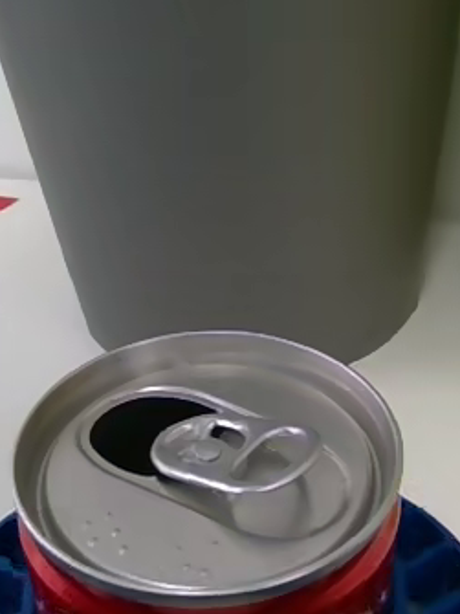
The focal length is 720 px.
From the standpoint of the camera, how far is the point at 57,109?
0.23 metres

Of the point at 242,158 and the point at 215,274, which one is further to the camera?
the point at 215,274

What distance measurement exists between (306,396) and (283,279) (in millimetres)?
141

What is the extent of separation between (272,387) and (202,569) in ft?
0.12

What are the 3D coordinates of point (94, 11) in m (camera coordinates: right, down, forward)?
(-0.039, -0.085, 0.204)

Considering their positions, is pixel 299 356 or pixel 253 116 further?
pixel 253 116

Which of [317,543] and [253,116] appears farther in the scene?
[253,116]

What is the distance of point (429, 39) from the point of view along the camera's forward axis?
0.773ft

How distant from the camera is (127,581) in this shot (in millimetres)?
86

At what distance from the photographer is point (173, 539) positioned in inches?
3.63

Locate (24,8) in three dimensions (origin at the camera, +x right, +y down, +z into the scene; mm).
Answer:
(-63, -92, 215)

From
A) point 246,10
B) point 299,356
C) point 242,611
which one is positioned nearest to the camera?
point 242,611

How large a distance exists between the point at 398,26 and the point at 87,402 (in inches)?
6.43

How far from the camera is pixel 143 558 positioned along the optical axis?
90 mm

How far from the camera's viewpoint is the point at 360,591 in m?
0.09

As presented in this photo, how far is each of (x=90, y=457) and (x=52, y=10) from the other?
0.15 metres

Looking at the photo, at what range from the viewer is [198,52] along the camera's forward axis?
205mm

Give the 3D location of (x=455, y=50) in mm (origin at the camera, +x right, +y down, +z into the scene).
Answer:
(84, -96, 266)

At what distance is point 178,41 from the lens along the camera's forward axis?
20.4 cm

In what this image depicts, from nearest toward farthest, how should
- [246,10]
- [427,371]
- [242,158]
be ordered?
[246,10] → [242,158] → [427,371]

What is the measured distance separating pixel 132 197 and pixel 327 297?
79 mm

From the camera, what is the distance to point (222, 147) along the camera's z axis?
22.3 centimetres

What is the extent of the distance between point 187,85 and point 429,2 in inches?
3.29
